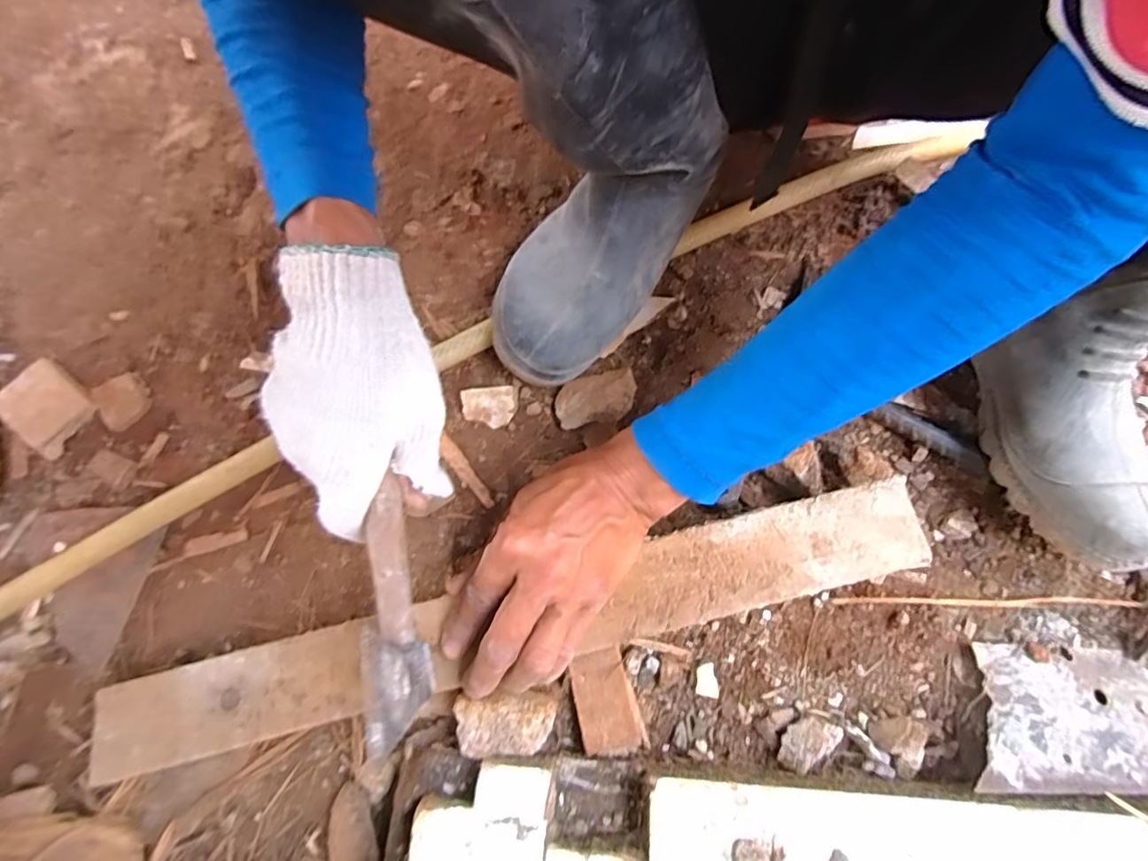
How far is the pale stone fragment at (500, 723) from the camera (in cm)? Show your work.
Endpoints: (452, 711), (559, 701)
Real span ≈ 6.7 cm
Apparent span = √((559 - 452)² + (711 - 701)²) = 107 px
Focal length ≈ 540 px
Depth = focal length · real span / apparent span = 540 · 6.7 / 107 = 33.8 cm
